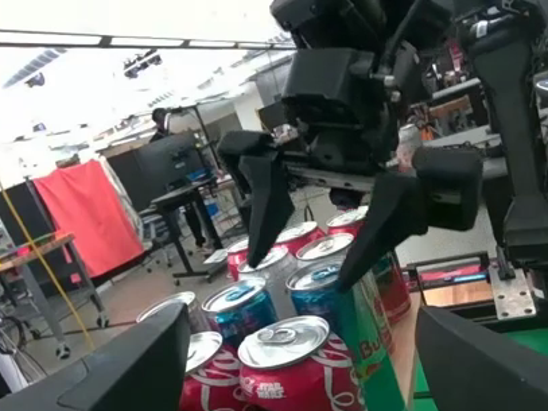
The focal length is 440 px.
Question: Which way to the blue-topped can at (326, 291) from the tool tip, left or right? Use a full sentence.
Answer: With the gripper as reference, the blue-topped can at (326, 291) sits to the right.

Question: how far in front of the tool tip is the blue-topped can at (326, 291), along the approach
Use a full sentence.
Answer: The gripper's remaining advance to be level with the blue-topped can at (326, 291) is 16.8 centimetres.

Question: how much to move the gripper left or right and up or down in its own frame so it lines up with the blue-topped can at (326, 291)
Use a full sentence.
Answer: The sideways and vertical offset from the gripper's axis to the blue-topped can at (326, 291) is 3.1 centimetres to the right and 7.3 centimetres down.

